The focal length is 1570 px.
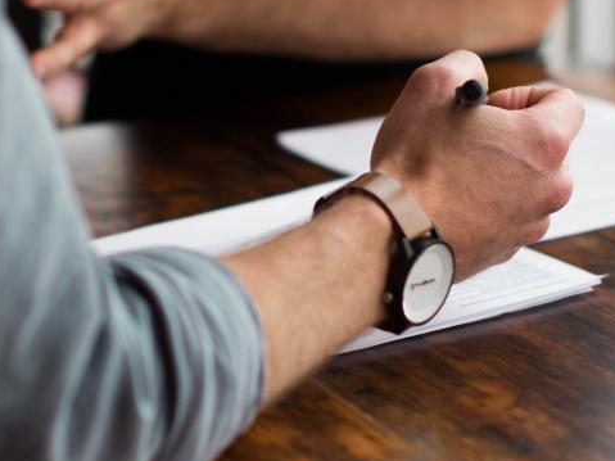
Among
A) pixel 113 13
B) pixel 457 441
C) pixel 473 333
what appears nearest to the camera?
pixel 457 441

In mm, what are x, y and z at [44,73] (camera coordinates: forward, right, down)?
(1372, -232, -138)

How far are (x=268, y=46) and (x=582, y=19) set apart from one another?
2409mm

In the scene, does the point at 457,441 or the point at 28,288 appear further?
the point at 457,441

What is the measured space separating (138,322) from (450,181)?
267mm

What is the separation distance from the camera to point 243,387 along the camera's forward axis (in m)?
0.74

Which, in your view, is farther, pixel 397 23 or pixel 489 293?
pixel 397 23

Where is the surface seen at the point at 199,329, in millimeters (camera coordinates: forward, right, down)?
(724, -50, 46)

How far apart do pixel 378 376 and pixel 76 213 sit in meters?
0.29

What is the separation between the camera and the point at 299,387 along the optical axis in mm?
891

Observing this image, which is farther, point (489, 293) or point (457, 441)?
point (489, 293)

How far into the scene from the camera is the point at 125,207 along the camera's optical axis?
126 cm

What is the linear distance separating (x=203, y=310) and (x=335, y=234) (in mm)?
137

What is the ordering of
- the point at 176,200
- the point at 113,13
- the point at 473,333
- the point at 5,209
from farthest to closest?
1. the point at 113,13
2. the point at 176,200
3. the point at 473,333
4. the point at 5,209

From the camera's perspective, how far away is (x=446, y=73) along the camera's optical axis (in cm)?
97

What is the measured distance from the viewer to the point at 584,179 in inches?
50.5

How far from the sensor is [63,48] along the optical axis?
1433mm

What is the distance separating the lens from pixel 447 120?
0.94 m

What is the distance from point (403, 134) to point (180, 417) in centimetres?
30

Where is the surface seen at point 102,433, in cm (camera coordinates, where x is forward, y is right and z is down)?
(68, -9, 9)

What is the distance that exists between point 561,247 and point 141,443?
0.52m

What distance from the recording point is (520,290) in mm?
1026

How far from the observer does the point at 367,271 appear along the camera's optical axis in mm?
851
